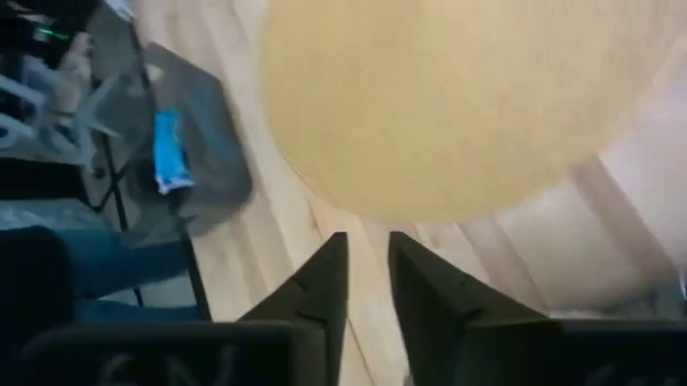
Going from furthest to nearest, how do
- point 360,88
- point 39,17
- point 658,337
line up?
point 39,17, point 360,88, point 658,337

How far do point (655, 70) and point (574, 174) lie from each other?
0.240 feet

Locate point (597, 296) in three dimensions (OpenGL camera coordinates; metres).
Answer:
(0.159, -0.066, -0.214)

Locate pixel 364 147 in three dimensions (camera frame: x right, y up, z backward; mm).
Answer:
(21, 38, -310)

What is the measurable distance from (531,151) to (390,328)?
174 mm

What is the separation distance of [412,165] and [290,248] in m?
0.15

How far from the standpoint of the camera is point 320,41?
344mm

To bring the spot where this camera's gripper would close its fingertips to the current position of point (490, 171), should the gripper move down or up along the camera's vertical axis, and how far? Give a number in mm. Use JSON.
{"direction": "up", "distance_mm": 32}

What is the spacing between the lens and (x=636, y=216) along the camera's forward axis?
8.16 inches

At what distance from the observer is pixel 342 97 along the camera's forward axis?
32.6 cm

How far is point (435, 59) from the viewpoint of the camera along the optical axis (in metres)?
0.28

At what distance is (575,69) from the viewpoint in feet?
0.75

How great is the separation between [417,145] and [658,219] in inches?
6.21

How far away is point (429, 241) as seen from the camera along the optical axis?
27.4 centimetres

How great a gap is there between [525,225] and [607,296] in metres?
0.06

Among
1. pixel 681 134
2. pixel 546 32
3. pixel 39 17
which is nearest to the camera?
pixel 681 134

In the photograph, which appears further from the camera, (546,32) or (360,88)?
(360,88)

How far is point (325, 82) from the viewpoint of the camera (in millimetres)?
338

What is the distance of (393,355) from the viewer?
0.28 metres

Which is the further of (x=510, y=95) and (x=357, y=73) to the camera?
(x=357, y=73)

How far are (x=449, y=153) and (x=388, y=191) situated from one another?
5.8 cm

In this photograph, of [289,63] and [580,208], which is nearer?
[580,208]

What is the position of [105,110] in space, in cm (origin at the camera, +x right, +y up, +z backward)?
(-28.3, 9.5, -41.6)

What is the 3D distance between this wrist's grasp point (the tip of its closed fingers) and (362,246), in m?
0.20

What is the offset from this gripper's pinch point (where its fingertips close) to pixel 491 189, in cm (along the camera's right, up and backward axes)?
(9.8, 1.9, -14.2)

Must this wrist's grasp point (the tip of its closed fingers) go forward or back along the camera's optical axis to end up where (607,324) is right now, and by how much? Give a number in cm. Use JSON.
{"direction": "back", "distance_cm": 7.4}

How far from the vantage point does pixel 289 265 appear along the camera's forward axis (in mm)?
349
